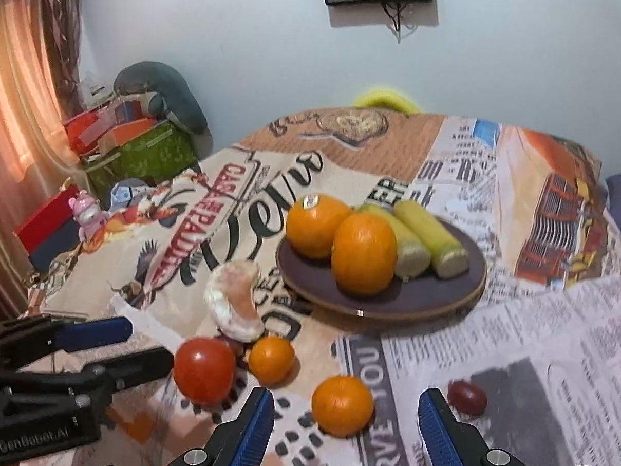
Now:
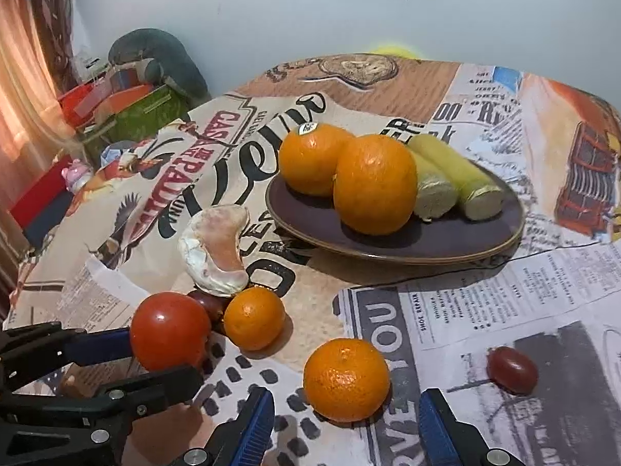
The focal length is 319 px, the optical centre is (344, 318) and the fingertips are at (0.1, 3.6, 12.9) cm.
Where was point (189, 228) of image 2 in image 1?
[212, 281]
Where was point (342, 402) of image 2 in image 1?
[339, 420]
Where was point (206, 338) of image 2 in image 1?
[233, 374]
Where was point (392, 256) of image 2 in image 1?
[376, 312]
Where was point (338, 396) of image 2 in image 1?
[337, 415]
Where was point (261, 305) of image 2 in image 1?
[277, 349]
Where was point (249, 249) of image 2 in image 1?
[262, 301]
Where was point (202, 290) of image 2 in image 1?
[227, 335]
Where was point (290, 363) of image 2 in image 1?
[300, 393]
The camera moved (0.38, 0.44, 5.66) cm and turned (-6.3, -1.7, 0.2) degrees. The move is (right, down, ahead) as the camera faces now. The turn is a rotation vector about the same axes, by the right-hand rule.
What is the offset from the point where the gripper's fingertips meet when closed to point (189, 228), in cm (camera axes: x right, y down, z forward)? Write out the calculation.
Same point in image 1: (212, 281)
Lens distortion: too large to triangulate
Estimated depth ≈ 20.6 cm
Right of the camera ≈ -11.2 cm
Down from the camera ≈ -6.6 cm
Offset = (right, down, depth) - fingertips = (-11.2, -6.6, 20.6) - (0.1, 3.6, 12.9) = (-11.3, -10.2, 7.7) cm
Is that point where the fingertips would close? no
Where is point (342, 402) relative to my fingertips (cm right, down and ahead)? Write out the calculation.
Same point in image 1: (339, 420)
Lens distortion: too large to triangulate
Estimated depth ≈ 12.5 cm
Right of the camera = (x - centre x) * depth / focal length = (342 - 344) * 12.5 / 319 = -0.1 cm
Down from the camera = (y - centre y) * depth / focal length = (402 - 318) * 12.5 / 319 = 3.3 cm
Offset = (right, down, depth) - fingertips = (-0.1, 3.3, 12.5) - (0.1, 3.6, 12.9) = (-0.2, -0.3, -0.4) cm
Is that point where the fingertips would close? yes
